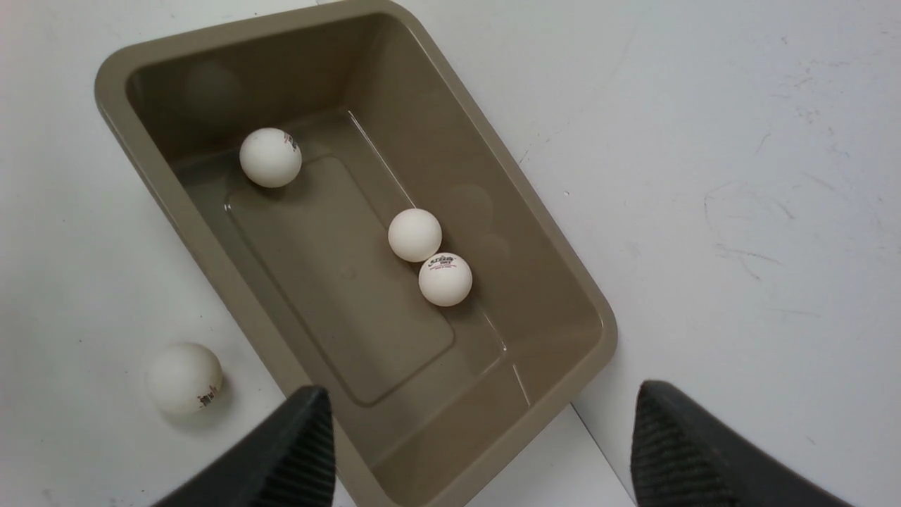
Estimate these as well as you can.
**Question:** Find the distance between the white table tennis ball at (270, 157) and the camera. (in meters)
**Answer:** 0.43 m.

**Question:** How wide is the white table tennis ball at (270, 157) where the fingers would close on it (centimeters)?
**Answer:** 4 cm.

